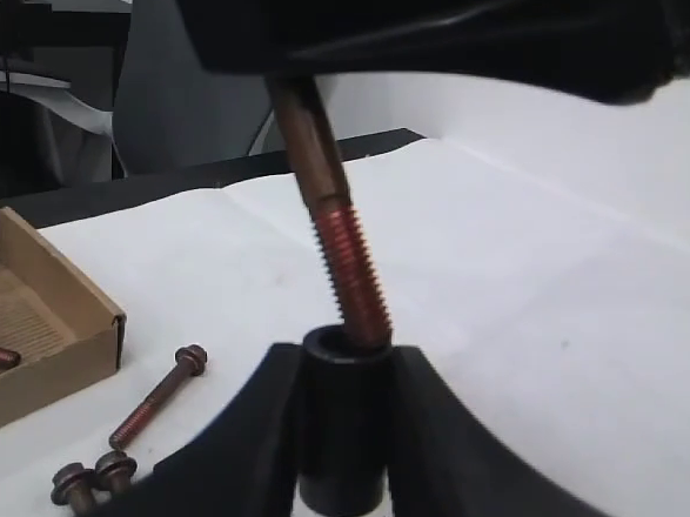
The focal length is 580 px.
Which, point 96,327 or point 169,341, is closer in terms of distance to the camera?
point 96,327

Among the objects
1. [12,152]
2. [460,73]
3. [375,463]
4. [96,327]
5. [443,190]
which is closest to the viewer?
[460,73]

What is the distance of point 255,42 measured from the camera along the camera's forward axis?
0.312 feet

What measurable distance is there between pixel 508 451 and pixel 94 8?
1.35 meters

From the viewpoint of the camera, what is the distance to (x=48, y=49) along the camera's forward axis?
1164 millimetres

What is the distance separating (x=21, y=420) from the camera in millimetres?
306

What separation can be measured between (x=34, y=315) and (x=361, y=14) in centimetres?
35.2

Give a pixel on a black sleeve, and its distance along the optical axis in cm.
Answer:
[337, 376], 10.6 cm

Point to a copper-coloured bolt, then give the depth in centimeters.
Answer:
(341, 240), 10.5 centimeters

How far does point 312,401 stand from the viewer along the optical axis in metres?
0.11

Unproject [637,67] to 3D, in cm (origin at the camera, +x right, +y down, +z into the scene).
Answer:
(4.0, -2.6, 8.1)

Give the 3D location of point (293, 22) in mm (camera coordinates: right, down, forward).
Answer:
(-8, -38, 93)

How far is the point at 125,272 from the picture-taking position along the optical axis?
17.00 inches

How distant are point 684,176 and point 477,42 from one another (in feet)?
2.21

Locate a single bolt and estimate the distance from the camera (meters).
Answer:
(160, 391), 0.327 meters

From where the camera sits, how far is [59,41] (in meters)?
1.15

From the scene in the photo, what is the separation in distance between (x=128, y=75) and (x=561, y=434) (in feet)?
3.32

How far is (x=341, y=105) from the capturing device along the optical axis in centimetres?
95.6

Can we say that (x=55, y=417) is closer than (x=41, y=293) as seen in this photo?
Yes

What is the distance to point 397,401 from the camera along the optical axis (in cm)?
10.1
